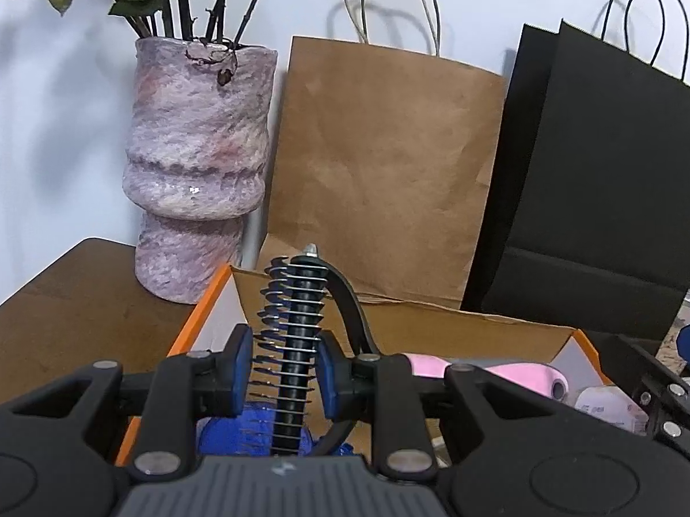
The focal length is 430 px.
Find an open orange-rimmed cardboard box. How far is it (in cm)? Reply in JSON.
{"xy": [207, 303], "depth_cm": 28.4}
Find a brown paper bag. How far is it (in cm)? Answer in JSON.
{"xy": [380, 170], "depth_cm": 37.3}
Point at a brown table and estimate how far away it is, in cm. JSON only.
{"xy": [17, 343], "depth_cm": 30.0}
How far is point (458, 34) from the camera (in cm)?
37.3
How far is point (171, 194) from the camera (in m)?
0.34
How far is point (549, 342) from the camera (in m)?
0.33
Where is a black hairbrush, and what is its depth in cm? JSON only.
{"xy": [296, 308], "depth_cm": 14.5}
